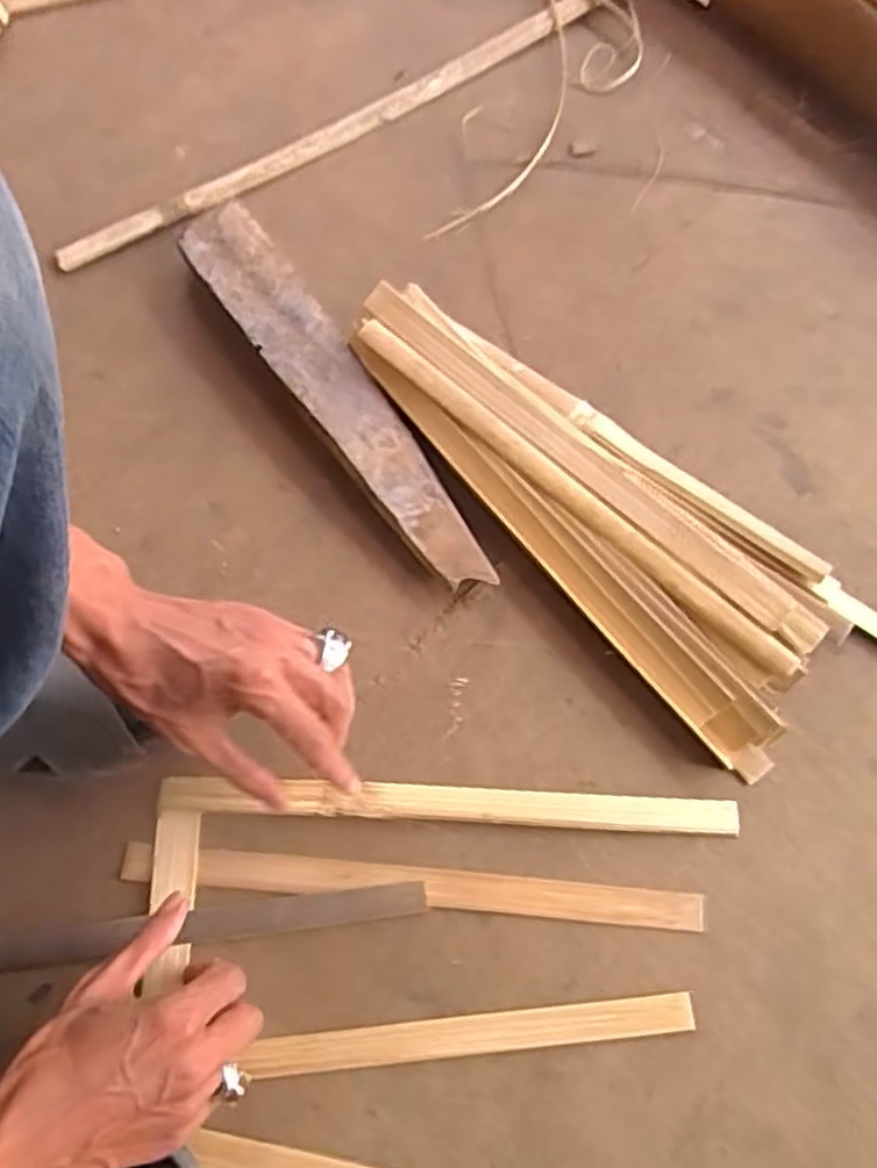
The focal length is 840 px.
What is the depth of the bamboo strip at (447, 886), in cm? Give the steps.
Endpoints: (121, 860), (705, 912)
Actual size: about 34.9 cm
Apparent size = sqrt((705 - 121)^2 + (912 - 860)^2) = 586 px
Distance = focal length * actual size / apparent size = 840 * 34.9 / 586 = 50.0 cm
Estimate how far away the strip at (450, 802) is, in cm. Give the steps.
Endpoints: (159, 791), (738, 820)
Actual size: about 35.0 cm
Apparent size = sqrt((738 - 159)^2 + (820 - 791)^2) = 580 px
Distance = focal length * actual size / apparent size = 840 * 35.0 / 580 = 50.7 cm
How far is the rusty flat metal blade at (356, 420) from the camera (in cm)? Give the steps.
Endpoints: (202, 215), (490, 587)
Actual size: about 31.9 cm
Apparent size = sqrt((490 - 202)^2 + (587 - 215)^2) = 470 px
Distance = focal length * actual size / apparent size = 840 * 31.9 / 470 = 57.0 cm
